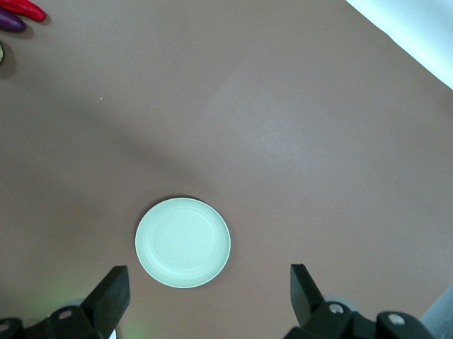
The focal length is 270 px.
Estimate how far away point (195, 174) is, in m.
0.644
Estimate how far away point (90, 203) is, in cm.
65.0
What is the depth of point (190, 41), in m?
0.601
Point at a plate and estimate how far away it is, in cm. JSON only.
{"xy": [182, 241], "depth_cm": 65.9}
